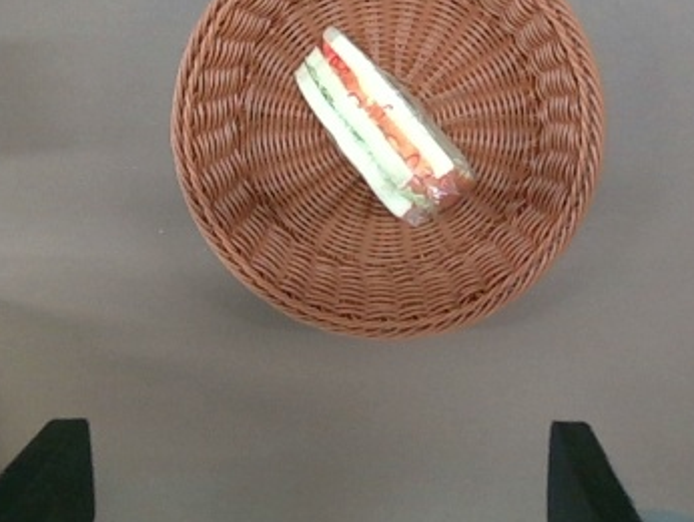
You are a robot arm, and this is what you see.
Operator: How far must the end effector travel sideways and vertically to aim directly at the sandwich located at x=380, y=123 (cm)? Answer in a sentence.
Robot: The in-plane displacement between the gripper axis and the sandwich located at x=380, y=123 amounts to 1 cm to the right and 4 cm up.
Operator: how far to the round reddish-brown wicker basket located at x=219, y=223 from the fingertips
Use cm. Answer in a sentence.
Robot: The distance from the fingertips to the round reddish-brown wicker basket located at x=219, y=223 is 40 cm.
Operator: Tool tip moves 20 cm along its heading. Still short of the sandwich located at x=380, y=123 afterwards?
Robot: yes
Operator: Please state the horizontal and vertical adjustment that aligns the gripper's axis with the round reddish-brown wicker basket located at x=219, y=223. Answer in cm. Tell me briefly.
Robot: Shift 10 cm to the left and 4 cm down.
